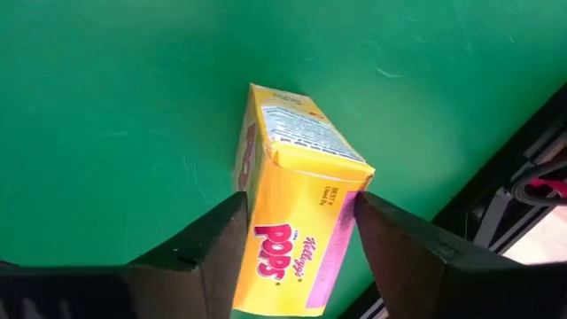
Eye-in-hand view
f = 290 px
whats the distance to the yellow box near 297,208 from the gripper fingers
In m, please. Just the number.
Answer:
0.016
